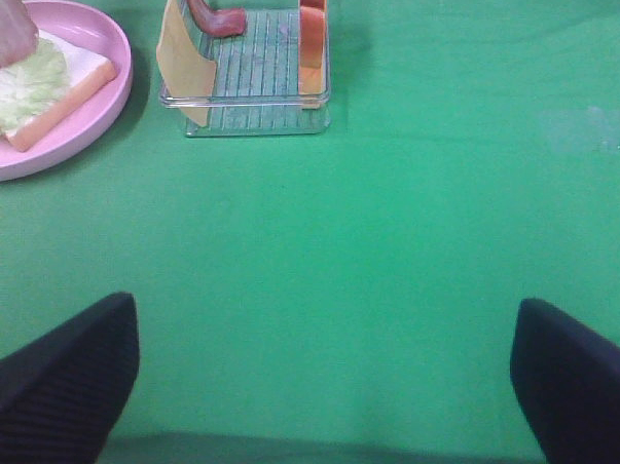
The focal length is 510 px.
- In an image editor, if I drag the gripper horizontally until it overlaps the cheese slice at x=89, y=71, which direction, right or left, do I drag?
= left
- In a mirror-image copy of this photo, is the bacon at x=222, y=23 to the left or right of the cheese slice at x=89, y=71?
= left
